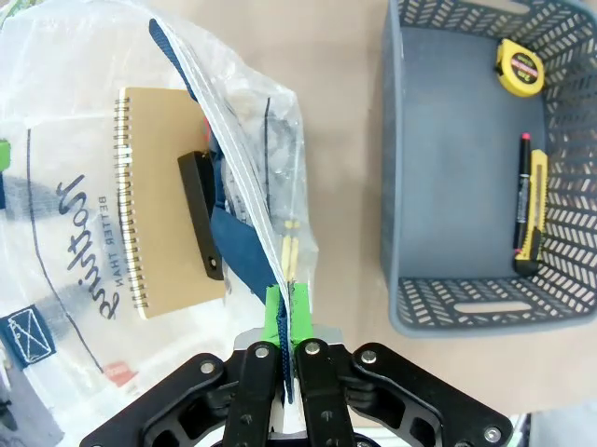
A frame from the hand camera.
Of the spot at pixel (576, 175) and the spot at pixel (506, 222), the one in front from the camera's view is the spot at pixel (576, 175).
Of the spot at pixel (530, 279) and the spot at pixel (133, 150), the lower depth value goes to the spot at pixel (133, 150).
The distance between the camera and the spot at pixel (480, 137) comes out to 33.0 cm.
